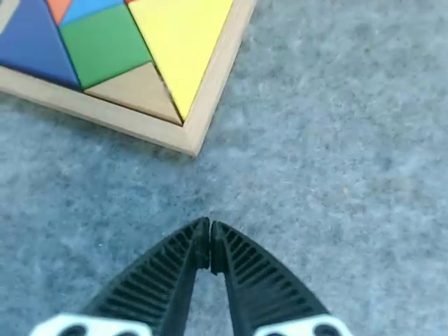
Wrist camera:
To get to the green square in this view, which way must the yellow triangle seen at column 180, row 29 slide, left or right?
left

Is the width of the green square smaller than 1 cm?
no

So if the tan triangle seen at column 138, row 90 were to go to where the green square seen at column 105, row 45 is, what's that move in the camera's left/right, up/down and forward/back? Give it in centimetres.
left by 1.7, up by 2.3 and forward by 0.3

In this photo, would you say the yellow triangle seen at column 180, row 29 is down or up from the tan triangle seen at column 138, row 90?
up

